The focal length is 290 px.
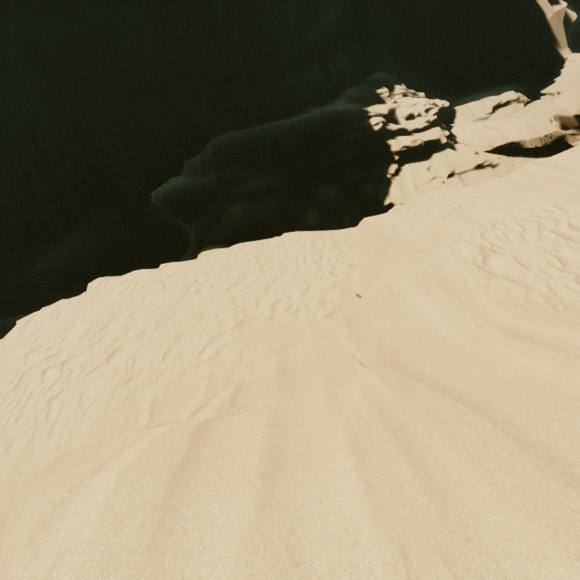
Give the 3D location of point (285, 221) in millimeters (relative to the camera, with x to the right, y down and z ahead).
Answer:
(-295, -4048, 17156)

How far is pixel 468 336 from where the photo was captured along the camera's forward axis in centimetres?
343

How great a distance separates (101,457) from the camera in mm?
2758

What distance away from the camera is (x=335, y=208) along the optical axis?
56.4 ft

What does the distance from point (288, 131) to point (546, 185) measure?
14046 mm

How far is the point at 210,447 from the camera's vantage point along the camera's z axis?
2.43 metres

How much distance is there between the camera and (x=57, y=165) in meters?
18.8

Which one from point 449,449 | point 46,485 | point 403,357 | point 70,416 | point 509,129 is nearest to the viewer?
point 449,449

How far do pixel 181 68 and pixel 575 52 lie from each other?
2807cm

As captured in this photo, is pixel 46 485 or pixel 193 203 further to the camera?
pixel 193 203

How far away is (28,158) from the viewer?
1858 centimetres

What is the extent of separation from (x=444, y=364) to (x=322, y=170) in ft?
56.6

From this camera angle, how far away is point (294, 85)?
65.3 ft

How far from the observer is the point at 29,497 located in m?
2.39

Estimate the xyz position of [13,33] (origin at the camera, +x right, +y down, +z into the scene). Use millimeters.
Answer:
(-15089, -14002, 15805)

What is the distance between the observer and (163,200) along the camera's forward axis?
55.2 ft

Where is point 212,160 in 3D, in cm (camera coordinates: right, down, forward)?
(-488, -813, 1827)

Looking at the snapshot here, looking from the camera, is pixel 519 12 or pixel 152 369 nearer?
pixel 152 369

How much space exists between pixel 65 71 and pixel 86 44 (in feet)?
6.42

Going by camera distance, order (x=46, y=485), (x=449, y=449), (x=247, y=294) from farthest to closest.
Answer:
(x=247, y=294) > (x=46, y=485) > (x=449, y=449)

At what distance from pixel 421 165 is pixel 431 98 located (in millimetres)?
7414

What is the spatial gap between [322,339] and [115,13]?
22.9m

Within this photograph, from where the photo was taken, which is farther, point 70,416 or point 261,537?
point 70,416
